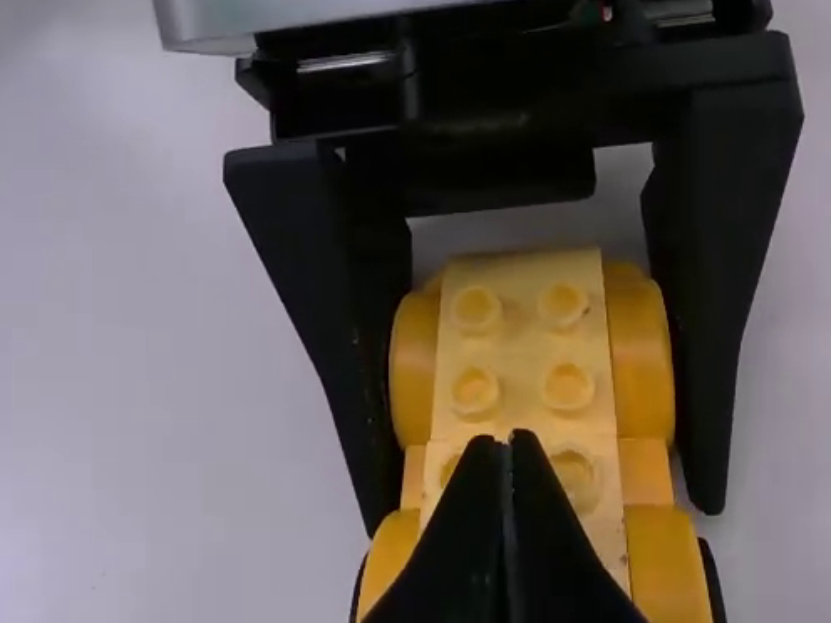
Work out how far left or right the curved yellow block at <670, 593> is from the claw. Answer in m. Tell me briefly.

Something like 0.025 m right.

